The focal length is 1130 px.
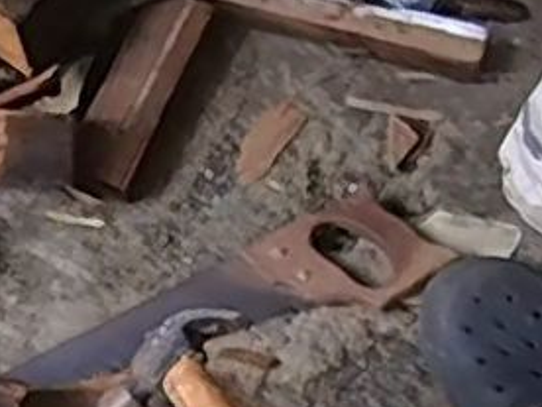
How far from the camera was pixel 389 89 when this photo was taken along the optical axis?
95.9 cm

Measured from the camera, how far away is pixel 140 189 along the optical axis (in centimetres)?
92.5

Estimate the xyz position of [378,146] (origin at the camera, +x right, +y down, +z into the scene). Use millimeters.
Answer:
(90, -47, 957)

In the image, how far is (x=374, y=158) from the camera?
95.3cm

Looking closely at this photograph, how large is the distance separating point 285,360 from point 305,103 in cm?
22.2

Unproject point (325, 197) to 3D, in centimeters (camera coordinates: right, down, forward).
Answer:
(4.4, -0.5, 93.1)

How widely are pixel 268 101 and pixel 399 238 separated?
0.174 m

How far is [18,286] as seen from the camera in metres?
0.903

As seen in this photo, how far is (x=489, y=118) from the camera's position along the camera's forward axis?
3.129ft

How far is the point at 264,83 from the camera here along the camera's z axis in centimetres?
96.5

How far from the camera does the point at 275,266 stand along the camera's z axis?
877 millimetres

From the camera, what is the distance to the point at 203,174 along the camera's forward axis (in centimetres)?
93.5

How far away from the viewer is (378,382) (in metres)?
0.881

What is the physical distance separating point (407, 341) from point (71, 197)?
296 mm

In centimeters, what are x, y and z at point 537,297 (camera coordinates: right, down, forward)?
(19.7, 7.0, 83.6)

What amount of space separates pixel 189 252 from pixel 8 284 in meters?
0.146
